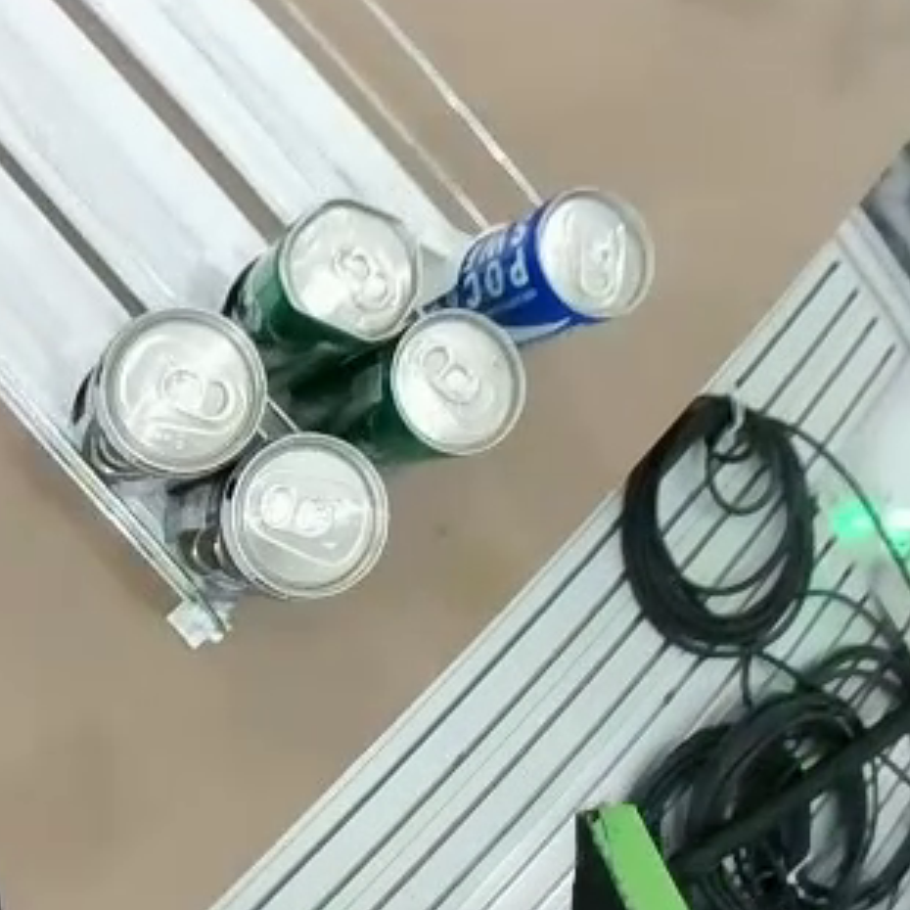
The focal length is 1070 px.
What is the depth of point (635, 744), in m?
0.714
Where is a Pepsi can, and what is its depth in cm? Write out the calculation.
Pixel: (562, 268)
Endpoints: (526, 215), (558, 331)
Size in pixels = √((558 - 526)² + (331 - 215)²) = 120 px
Actual size ≈ 4.6 cm
Distance from the camera = focal length × actual size / size in pixels = 1070 × 4.6 / 120 = 41.0 cm
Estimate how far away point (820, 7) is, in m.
0.610
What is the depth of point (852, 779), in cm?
74.8
